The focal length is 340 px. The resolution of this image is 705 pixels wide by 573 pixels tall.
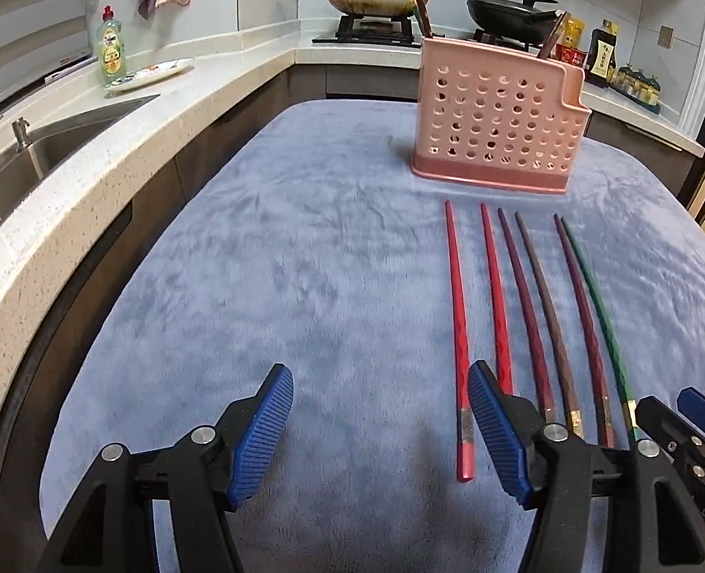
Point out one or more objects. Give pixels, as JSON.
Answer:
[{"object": "green dish soap bottle", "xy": [110, 53]}]

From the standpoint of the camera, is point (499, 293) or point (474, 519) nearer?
point (474, 519)

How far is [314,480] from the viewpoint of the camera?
144 millimetres

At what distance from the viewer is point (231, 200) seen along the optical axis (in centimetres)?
30.4

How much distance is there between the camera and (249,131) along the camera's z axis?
1.742ft

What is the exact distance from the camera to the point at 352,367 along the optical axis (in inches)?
7.39

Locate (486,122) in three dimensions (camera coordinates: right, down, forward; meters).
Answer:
(0.126, -0.157, 0.277)

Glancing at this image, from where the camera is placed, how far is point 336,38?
2.348 feet

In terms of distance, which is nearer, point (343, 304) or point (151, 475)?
point (151, 475)

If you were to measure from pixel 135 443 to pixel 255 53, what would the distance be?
769 millimetres

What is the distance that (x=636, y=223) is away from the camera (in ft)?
0.950

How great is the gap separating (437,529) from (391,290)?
152 millimetres

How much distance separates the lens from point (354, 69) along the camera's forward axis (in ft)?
2.234

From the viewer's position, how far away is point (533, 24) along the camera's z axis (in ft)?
2.083

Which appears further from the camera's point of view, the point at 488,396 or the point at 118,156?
the point at 118,156

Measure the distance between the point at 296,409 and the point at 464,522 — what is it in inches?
4.09

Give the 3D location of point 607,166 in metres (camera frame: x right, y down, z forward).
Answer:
(0.401, -0.189, 0.399)

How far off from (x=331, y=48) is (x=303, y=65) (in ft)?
0.267
